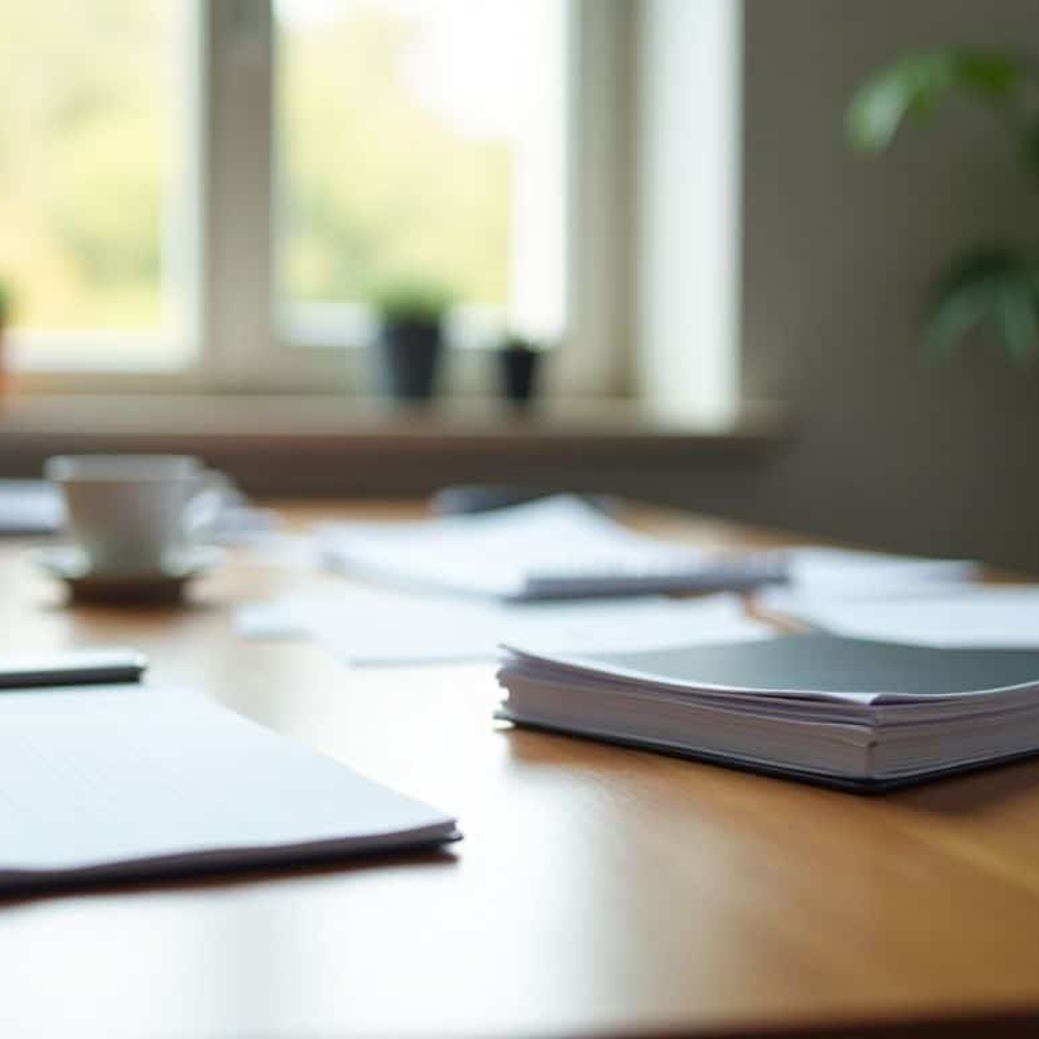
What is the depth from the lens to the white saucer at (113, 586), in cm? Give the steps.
Edges: (39, 562), (213, 566)
Actual span across the view ≈ 11.6 cm
Span in pixels = √((213 − 39)² + (566 − 562)²) = 174 px
Focal length ≈ 1760 px
Depth = focal length × actual span / span in pixels = 1760 × 11.6 / 174 = 117.3 cm
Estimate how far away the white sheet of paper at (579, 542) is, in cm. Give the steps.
Edges: (339, 571), (776, 554)
Actual span across the view ≈ 32.7 cm
Span in pixels = √((776 − 339)² + (571 − 554)²) = 437 px
Depth = focal length × actual span / span in pixels = 1760 × 32.7 / 437 = 131.7 cm
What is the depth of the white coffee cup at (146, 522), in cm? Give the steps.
Edges: (52, 485), (226, 485)
Actual span across the view ≈ 11.9 cm
Span in pixels = 226 − 52 = 174 px
Depth = focal length × actual span / span in pixels = 1760 × 11.9 / 174 = 120.4 cm
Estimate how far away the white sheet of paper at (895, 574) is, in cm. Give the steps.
Edges: (786, 571), (980, 571)
Actual span across the view ≈ 13.9 cm
Span in pixels = 980 − 786 = 194 px
Depth = focal length × actual span / span in pixels = 1760 × 13.9 / 194 = 126.1 cm
